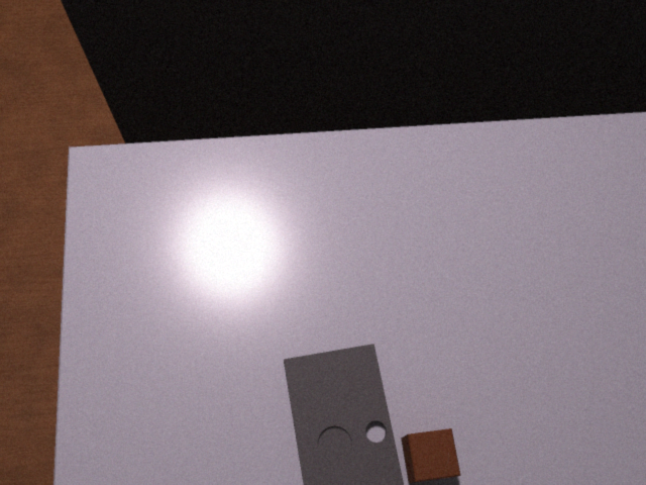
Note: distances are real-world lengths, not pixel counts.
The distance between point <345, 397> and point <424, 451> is 3.6 inches.
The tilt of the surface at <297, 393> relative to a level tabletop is 0°.
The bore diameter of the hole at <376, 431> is 0.8 inches.
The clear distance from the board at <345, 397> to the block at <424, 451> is 0.2 inches.
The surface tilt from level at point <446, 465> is 0°.
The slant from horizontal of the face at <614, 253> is 0°.
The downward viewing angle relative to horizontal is 68°.
